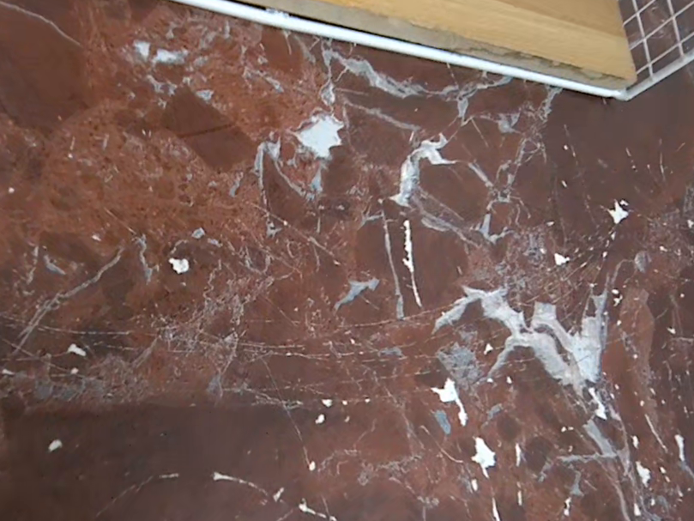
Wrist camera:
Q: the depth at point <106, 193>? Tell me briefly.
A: 6.8 in from the camera.
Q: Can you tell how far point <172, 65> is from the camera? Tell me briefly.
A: Roughly 8.0 in.
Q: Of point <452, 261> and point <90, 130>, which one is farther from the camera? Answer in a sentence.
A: The more distant is point <452, 261>.
